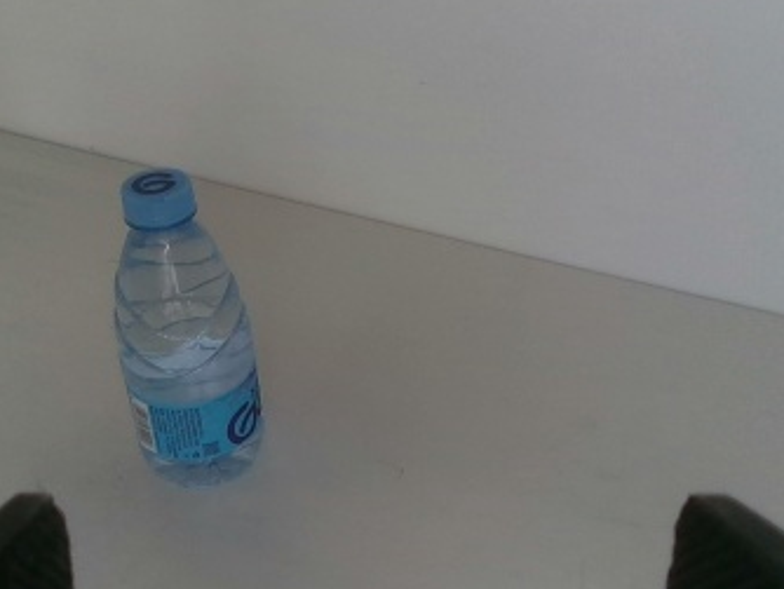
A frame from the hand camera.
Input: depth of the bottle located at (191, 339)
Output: I'd estimate 48.3 cm.
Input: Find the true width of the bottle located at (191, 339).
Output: 6.3 cm, roughly.
